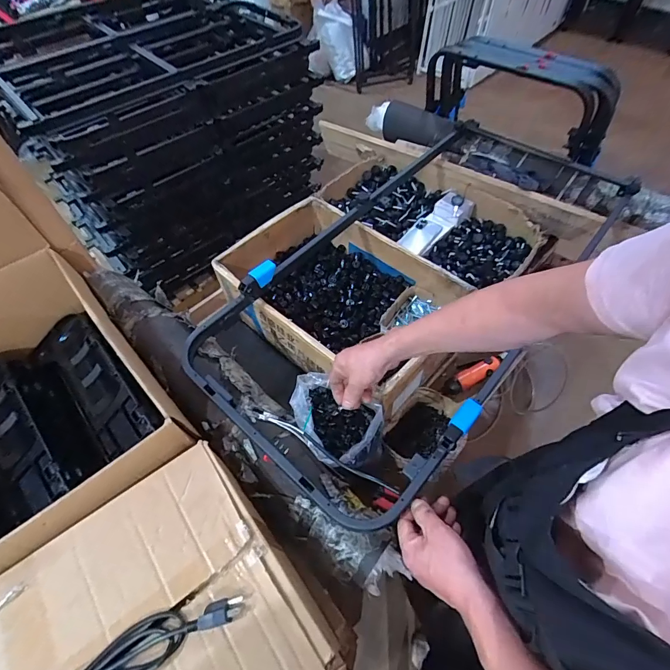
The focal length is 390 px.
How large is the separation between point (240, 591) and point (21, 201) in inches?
31.39

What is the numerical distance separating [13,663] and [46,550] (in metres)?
0.12

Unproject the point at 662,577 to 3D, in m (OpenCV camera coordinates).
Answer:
(0.230, 0.171, 0.274)

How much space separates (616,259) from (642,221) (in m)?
0.75

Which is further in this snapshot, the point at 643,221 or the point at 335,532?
the point at 643,221

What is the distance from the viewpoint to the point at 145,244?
5.679 ft

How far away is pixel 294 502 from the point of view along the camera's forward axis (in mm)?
601

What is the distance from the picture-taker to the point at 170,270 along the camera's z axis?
1.89 metres

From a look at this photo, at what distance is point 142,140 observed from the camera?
1.36m

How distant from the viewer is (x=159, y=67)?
4.809 feet

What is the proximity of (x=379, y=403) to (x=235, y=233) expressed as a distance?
151.2cm

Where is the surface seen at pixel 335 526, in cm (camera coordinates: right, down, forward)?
(0.0, 27.8, 57.2)

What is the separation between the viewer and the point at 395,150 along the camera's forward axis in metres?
1.15

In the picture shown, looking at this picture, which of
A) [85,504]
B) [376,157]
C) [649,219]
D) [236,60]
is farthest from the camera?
[236,60]

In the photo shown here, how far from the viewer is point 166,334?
2.565ft

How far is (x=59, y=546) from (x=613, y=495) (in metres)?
0.65

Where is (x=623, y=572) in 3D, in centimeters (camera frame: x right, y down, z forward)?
(21.9, 18.0, 29.5)

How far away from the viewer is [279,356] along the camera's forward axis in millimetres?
1011

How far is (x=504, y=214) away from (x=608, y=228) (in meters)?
0.24

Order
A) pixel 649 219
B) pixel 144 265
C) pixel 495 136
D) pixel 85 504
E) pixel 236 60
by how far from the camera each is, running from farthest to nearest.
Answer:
pixel 144 265 → pixel 236 60 → pixel 495 136 → pixel 649 219 → pixel 85 504

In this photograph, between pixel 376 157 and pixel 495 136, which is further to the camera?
pixel 376 157

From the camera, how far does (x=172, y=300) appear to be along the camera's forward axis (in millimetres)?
1828

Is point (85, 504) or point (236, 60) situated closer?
point (85, 504)
